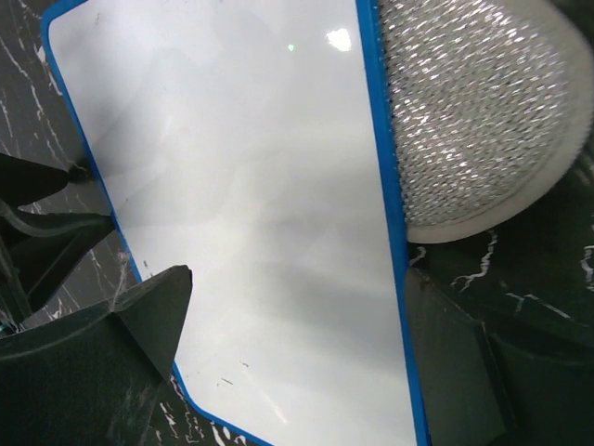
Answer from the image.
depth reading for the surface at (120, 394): 9.6 cm
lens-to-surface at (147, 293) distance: 11.3 cm
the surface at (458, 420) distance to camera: 9.2 cm
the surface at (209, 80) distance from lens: 19.3 cm
